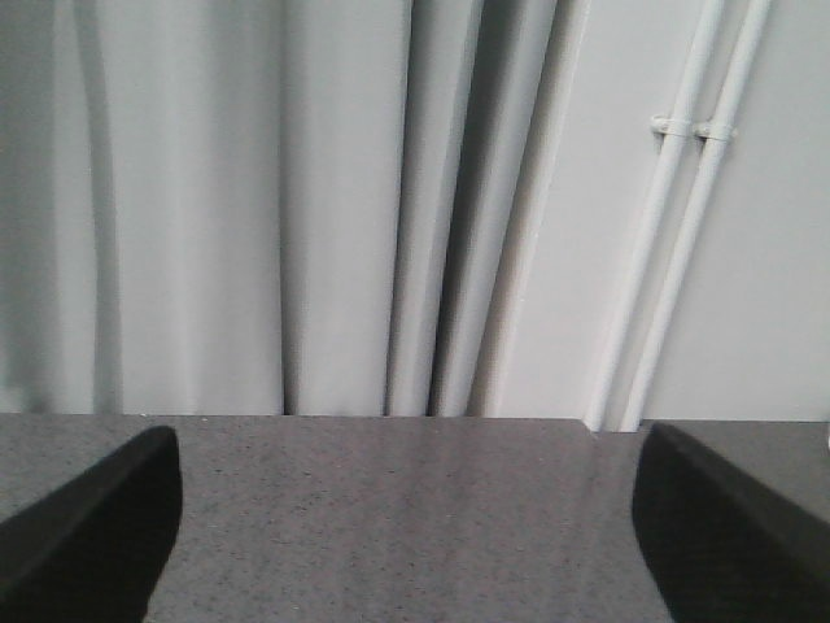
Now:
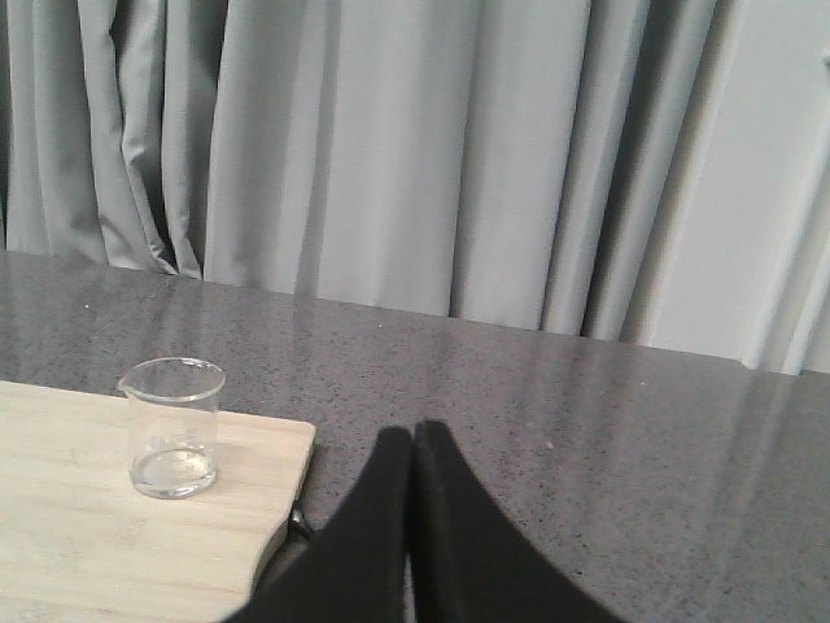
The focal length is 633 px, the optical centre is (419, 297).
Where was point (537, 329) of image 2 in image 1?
[381, 415]
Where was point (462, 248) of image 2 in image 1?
[291, 338]
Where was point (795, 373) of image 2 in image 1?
[633, 428]
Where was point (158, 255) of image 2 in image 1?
out of view
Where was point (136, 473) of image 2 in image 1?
out of view
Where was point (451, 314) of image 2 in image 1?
[286, 413]
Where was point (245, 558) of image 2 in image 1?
out of view
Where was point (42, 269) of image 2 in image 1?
out of view
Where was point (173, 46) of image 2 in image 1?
out of view
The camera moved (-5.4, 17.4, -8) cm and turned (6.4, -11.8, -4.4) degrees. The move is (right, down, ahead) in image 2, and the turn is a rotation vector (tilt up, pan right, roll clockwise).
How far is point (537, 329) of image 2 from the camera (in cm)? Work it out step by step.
Match in image 1: (381, 415)
Lens distortion: small
Corrected for the turn = (381, 415) rotated by (-6.4, 11.8, 4.4) degrees = (501, 493)
Parallax in y = 493 − 329 = 164 px
Pixels from centre = 493 − 297 = 196 px
Depth = (focal length × move down − pixels from centre × move ahead) / parallax = (633 × 17.4 − 196 × (-8)) / 164 = (11014.2 − (-1568)) / 164 = 12582.2 / 164 = 76.7 cm
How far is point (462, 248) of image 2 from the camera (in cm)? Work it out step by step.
Match in image 1: (291, 338)
Lens distortion: small
Corrected for the turn = (291, 338) rotated by (-6.4, 11.8, 4.4) degrees = (417, 403)
Parallax in y = 403 − 248 = 155 px
Pixels from centre = 403 − 297 = 106 px
Depth = (focal length × move down − pixels from centre × move ahead) / parallax = (633 × 17.4 − 106 × (-8)) / 155 = (11014.2 − (-848)) / 155 = 11862.2 / 155 = 76.5 cm
